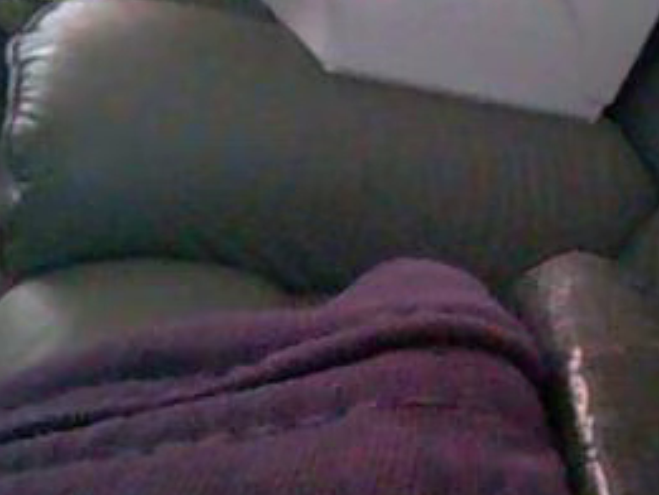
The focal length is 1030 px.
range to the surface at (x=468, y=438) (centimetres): 6
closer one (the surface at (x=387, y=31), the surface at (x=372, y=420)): surface at (x=372, y=420)
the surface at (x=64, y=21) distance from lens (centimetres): 79
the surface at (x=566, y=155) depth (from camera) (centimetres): 90
